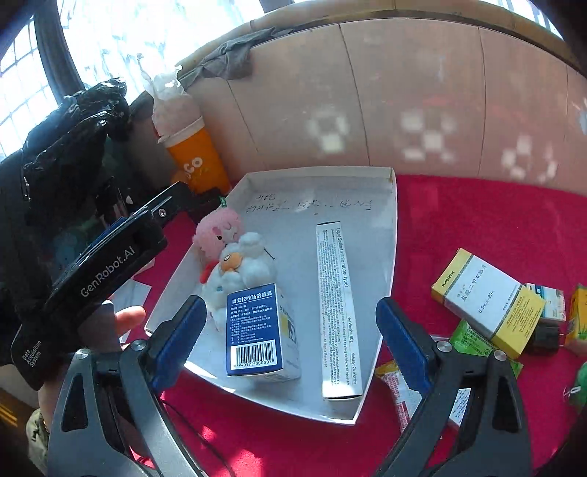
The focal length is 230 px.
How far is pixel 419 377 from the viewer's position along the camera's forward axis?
0.202ft

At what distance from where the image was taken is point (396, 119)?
0.270m

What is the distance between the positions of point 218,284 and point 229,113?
11.60 inches

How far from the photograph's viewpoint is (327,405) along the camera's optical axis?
157 mm

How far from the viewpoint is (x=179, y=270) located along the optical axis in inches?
10.87

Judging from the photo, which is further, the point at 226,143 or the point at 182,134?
the point at 226,143

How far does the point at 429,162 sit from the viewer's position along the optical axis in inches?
11.69

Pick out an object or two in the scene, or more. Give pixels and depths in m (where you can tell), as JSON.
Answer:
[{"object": "long liquid sealant carton", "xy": [338, 304], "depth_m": 0.177}, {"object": "yellow-and-white medicine box", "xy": [488, 300]}, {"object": "shallow white box", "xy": [319, 172], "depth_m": 0.338}, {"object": "blue medicine box", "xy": [256, 330], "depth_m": 0.174}, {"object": "pink plush", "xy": [217, 229], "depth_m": 0.287}, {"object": "white chicken plush", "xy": [239, 275], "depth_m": 0.217}]

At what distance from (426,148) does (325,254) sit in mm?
244

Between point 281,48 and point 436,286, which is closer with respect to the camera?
point 436,286

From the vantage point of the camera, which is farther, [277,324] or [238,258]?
[238,258]

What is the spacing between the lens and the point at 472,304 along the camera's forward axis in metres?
0.144

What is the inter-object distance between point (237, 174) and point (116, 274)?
400 millimetres

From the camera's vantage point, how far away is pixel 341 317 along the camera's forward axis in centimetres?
16.9

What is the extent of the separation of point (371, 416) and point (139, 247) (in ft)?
0.683

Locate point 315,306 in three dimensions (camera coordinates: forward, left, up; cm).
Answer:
(22.9, -2.6, -7.0)

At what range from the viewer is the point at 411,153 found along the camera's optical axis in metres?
0.300

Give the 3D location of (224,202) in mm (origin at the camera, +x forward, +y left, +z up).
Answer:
(344, 104, 58)
